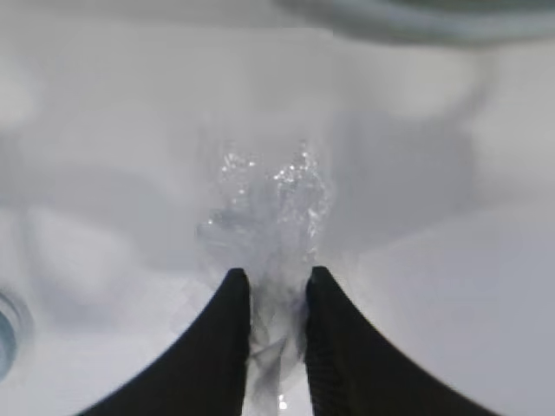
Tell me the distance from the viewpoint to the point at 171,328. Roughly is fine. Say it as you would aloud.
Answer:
one hundred forty-five millimetres
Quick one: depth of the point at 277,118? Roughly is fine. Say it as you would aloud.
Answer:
one hundred twenty-seven millimetres
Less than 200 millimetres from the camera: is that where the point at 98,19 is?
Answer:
yes
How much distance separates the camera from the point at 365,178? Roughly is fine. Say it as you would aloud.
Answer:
one hundred thirty-one millimetres
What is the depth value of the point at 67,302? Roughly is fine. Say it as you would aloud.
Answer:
one hundred forty-four millimetres
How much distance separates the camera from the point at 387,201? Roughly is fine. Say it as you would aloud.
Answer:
one hundred thirty-two millimetres
